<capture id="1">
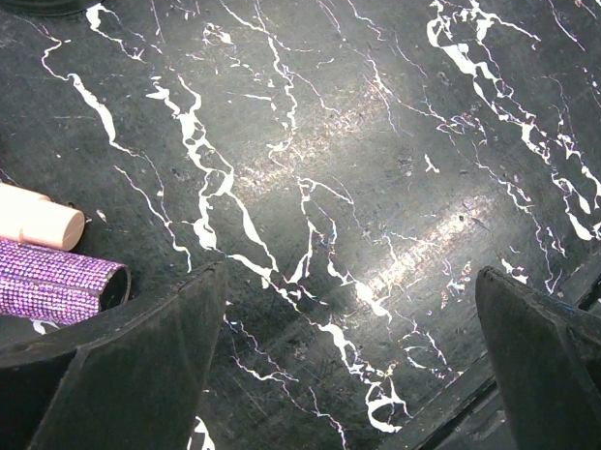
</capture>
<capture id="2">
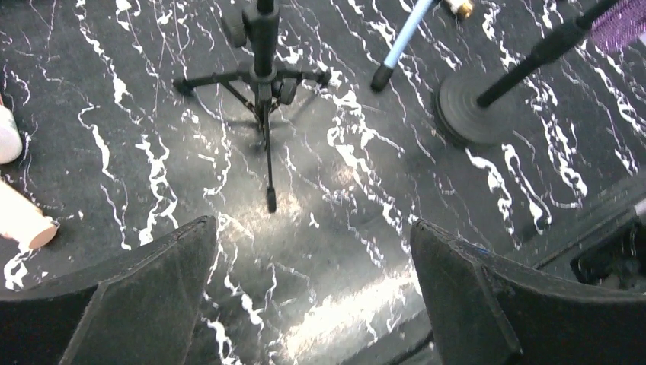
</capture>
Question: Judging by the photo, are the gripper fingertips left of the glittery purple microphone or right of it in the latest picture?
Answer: left

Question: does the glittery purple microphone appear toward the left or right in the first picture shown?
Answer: left

